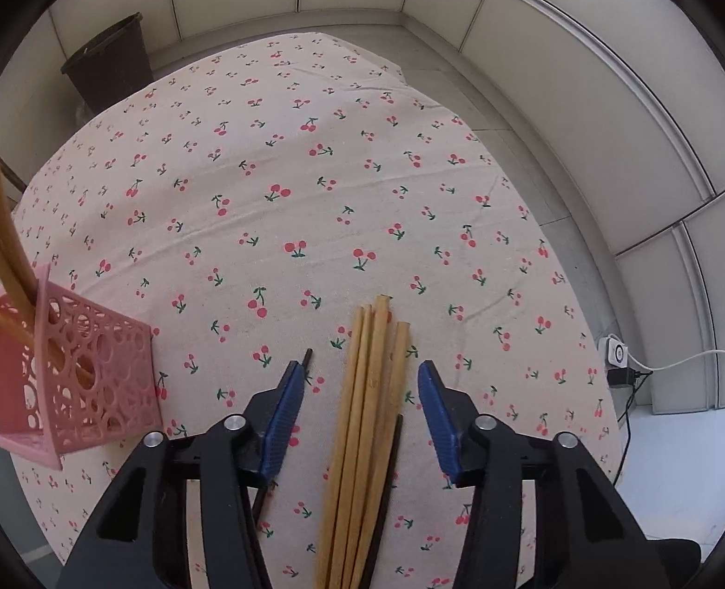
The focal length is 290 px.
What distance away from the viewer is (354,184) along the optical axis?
19.5 cm

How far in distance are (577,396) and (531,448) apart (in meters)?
0.170

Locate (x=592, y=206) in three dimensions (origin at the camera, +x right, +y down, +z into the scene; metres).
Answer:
(0.537, -0.207, 0.486)

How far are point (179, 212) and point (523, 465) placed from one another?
0.772 ft

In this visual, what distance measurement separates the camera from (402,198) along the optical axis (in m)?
0.198

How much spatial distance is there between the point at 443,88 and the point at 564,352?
2.637 feet

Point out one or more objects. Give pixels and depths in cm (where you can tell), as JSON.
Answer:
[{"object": "cherry-print tablecloth", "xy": [318, 180], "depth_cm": 19.1}, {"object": "dark chopstick", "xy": [391, 459], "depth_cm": 15.0}, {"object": "dark bin", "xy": [108, 59]}, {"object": "pink perforated basket", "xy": [98, 379]}]

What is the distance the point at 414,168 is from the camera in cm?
20.9

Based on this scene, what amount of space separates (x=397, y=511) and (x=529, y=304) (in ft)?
0.569

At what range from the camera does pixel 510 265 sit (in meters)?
0.198

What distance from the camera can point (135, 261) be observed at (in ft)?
0.519

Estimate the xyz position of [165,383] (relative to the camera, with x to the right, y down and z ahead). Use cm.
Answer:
(-12.4, 5.6, 14.3)

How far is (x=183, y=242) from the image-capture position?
0.547ft

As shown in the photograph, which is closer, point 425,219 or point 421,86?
point 425,219

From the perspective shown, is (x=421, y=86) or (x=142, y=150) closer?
(x=142, y=150)

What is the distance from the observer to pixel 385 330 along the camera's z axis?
0.169 m

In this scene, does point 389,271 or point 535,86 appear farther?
point 535,86

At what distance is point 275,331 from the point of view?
0.532 feet
